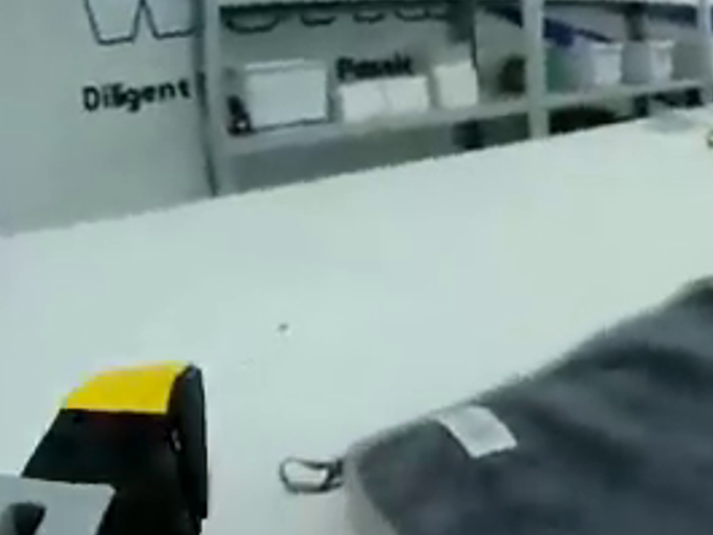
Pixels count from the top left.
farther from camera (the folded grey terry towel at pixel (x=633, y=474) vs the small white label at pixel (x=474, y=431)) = the small white label
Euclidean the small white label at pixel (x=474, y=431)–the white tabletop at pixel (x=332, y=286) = 34 centimetres
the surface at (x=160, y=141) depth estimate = 257 centimetres
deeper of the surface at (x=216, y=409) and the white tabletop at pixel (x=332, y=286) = the white tabletop at pixel (x=332, y=286)
